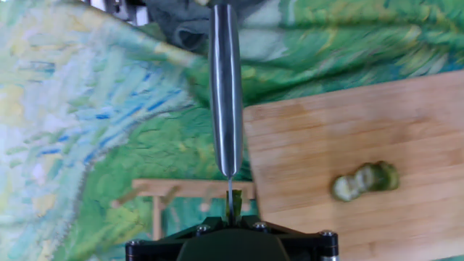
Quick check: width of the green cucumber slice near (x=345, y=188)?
3.3 centimetres

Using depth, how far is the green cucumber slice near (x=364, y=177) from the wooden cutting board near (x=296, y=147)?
9.1 centimetres

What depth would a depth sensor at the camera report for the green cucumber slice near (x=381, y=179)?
40.3 centimetres

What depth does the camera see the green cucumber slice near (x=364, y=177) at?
41.0 centimetres

